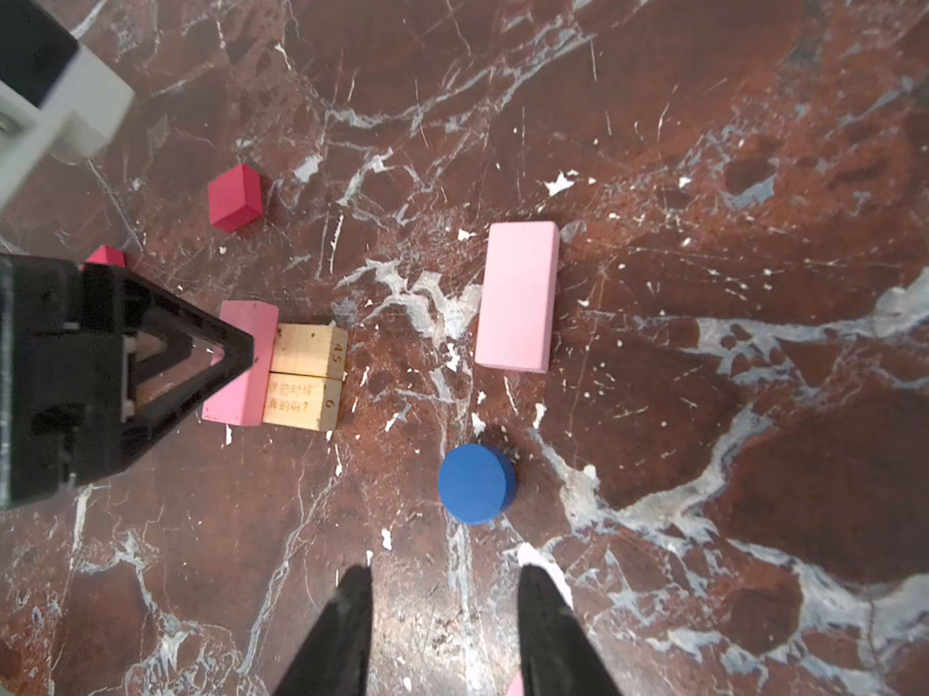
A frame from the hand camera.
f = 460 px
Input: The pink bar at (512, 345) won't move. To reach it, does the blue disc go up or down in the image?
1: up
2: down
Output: 1: up
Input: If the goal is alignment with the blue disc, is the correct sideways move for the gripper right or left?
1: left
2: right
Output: 2: right
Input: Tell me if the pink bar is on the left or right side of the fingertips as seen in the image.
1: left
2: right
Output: 2: right
